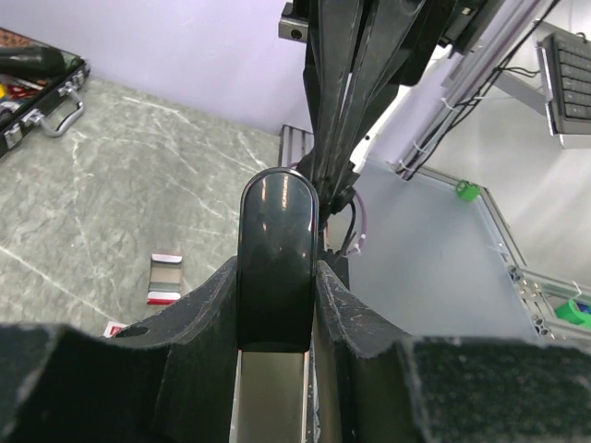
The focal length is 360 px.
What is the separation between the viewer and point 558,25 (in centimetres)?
61.9

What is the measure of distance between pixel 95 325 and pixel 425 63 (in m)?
0.40

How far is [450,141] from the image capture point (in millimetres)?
886

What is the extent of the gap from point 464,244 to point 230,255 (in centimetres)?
51.4

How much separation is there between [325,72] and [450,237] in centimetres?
70.0

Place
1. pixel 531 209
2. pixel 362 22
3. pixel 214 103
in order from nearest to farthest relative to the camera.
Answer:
1. pixel 362 22
2. pixel 214 103
3. pixel 531 209

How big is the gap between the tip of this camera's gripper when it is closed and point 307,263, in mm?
30

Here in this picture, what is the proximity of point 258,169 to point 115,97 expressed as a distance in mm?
294

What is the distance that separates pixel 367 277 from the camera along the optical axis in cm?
58.5

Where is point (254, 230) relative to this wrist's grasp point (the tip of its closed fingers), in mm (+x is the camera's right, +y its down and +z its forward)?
(-8, -15, -27)

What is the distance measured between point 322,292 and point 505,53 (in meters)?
0.73

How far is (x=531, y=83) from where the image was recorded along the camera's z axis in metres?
0.71

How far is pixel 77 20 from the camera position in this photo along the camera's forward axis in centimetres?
64.4

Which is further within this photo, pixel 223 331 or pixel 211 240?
pixel 211 240

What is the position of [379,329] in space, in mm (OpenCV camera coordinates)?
(18, 22, 76)

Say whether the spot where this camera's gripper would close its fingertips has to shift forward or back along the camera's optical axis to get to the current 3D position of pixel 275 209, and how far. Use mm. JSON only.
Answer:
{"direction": "back", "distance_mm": 26}

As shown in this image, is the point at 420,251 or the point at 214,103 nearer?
the point at 420,251

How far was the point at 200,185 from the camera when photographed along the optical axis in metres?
0.59

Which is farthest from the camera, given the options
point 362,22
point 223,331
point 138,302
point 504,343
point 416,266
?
point 416,266

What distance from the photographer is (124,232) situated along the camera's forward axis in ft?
1.57

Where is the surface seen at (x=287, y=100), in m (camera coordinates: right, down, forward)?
(-0.014, -0.256, 0.748)

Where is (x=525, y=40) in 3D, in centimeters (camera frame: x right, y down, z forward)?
(39.4, -31.3, 60.8)

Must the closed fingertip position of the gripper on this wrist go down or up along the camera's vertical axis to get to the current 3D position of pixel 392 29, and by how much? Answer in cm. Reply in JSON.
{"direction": "up", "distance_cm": 8.9}

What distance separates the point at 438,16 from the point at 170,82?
2.222 feet

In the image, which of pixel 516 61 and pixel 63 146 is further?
pixel 516 61

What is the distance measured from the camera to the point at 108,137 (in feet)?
1.92

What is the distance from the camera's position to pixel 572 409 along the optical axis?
1.31 inches
